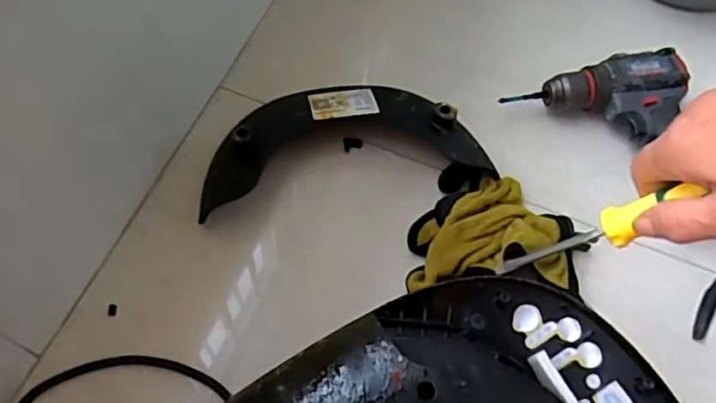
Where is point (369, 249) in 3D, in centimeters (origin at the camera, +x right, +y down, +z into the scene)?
(1.2, 4.8, 62.3)

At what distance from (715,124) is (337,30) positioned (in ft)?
1.639

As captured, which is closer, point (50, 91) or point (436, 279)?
point (436, 279)

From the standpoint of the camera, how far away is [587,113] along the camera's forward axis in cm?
65.0

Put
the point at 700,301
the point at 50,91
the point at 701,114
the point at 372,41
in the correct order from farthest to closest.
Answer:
1. the point at 50,91
2. the point at 372,41
3. the point at 700,301
4. the point at 701,114

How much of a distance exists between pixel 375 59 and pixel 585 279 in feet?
1.089

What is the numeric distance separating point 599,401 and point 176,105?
720 millimetres

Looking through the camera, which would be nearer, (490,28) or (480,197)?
(480,197)

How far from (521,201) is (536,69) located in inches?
7.87

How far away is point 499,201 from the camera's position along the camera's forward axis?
1.910ft

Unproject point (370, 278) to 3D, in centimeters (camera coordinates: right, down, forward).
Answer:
(1.3, 7.8, 62.2)

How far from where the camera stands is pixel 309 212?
23.75 inches

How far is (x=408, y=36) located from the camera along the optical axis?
72.2 centimetres

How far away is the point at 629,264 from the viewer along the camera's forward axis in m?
0.587

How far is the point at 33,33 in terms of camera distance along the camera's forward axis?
0.770 meters

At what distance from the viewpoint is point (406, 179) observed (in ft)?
2.056

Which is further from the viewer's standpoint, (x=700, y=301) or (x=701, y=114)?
(x=700, y=301)

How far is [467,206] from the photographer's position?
0.562 meters

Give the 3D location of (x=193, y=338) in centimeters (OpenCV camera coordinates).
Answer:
(-14.5, 12.0, 54.0)

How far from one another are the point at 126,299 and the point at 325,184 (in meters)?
0.211

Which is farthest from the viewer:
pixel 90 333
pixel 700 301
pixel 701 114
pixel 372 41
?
pixel 372 41

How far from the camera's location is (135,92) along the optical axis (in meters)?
0.879

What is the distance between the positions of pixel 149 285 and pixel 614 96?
1.611 feet
